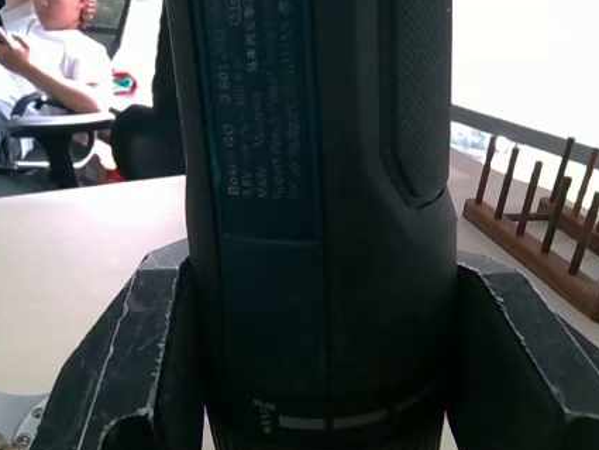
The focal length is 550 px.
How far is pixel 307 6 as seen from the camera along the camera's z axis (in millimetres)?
57

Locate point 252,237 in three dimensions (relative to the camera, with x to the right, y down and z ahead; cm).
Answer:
(-0.6, 0.1, 6.8)

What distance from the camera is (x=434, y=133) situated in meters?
0.07

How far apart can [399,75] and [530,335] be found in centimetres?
3.4

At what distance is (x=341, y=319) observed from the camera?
0.226ft

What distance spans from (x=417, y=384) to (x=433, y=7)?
0.05 metres

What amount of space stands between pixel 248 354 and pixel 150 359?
0.01 metres

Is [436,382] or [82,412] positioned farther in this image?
[436,382]

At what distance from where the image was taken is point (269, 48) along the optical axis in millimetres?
60

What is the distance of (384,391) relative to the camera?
2.94 inches

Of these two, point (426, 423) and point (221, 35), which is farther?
point (426, 423)

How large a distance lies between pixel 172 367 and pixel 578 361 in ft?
0.15

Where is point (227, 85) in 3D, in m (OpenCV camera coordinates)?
(-0.008, -0.016, 0.062)

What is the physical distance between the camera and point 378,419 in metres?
0.08

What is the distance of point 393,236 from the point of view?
6.7cm

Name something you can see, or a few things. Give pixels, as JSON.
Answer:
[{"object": "person", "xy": [10, 74]}]

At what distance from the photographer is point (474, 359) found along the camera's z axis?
78 millimetres
